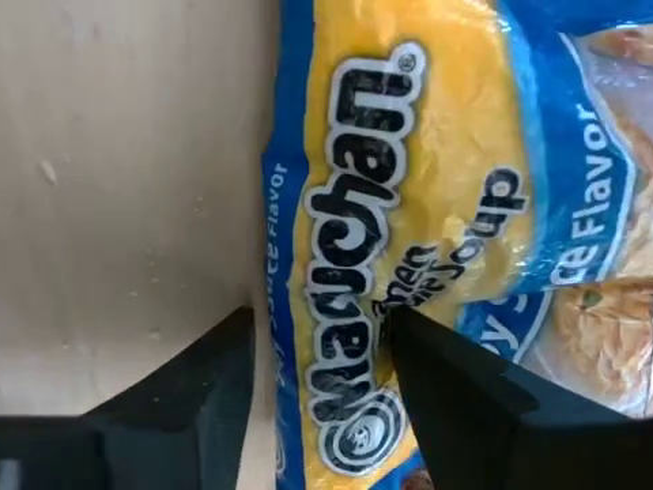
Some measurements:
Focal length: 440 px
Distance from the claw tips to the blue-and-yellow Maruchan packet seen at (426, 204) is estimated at 4.1 cm.
